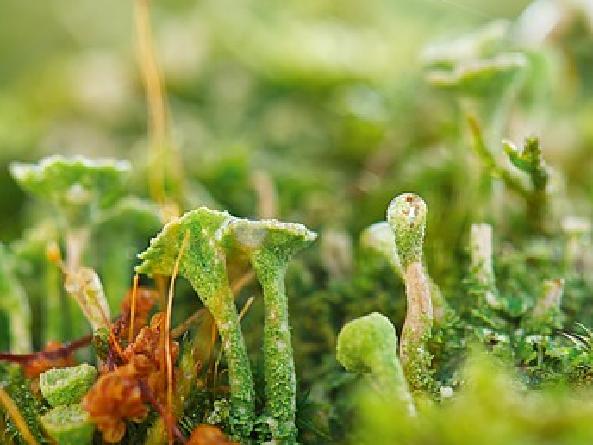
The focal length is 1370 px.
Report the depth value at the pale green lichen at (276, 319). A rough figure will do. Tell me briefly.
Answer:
Roughly 0.08 m.
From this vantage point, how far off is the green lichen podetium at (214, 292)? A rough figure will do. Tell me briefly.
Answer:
The depth is 0.08 m.
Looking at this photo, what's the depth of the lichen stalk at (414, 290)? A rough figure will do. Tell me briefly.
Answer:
It's about 0.08 m away.
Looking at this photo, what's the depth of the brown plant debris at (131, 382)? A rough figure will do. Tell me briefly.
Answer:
About 0.08 m.
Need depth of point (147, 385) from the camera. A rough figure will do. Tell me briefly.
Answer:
About 0.08 m.
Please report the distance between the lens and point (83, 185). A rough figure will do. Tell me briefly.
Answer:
Looks like 0.09 m.
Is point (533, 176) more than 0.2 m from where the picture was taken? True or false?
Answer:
false
